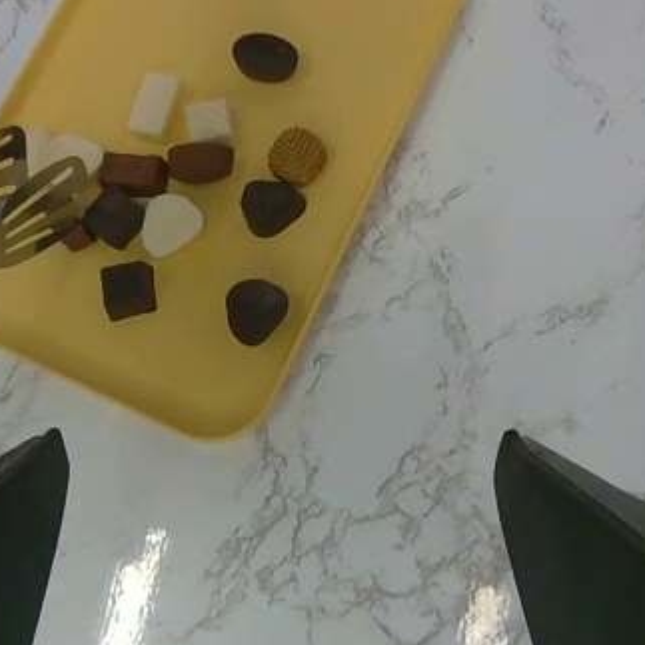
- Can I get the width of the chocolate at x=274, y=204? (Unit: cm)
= 3
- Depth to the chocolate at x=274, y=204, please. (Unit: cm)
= 41
